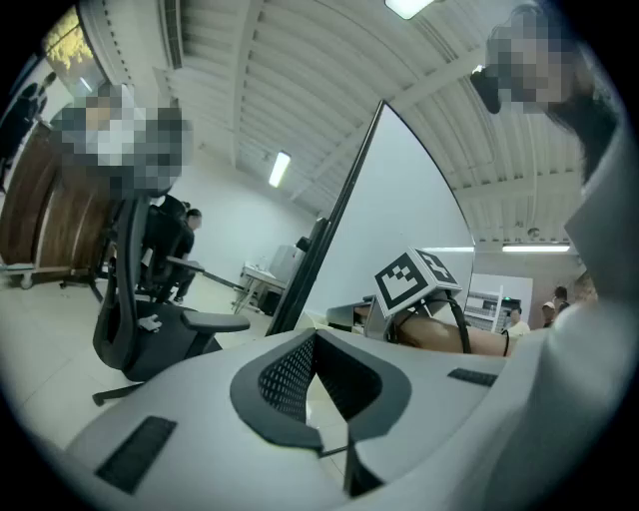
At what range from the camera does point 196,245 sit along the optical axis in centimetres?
275.8

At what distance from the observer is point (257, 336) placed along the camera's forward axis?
5.780 feet

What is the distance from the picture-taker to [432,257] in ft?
0.56
